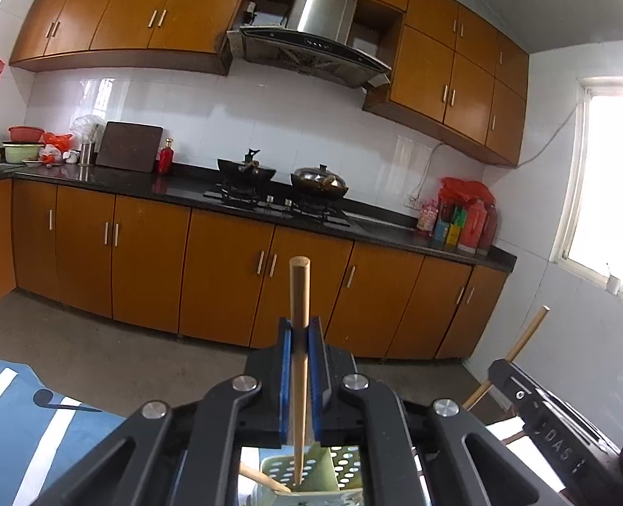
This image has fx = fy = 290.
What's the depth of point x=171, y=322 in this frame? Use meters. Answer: I'd say 1.35 metres.
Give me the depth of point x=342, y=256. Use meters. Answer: Somewhere near 1.40 metres.
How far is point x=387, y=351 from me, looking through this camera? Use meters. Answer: The depth is 1.65 metres.
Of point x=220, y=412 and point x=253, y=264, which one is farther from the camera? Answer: Farther: point x=253, y=264
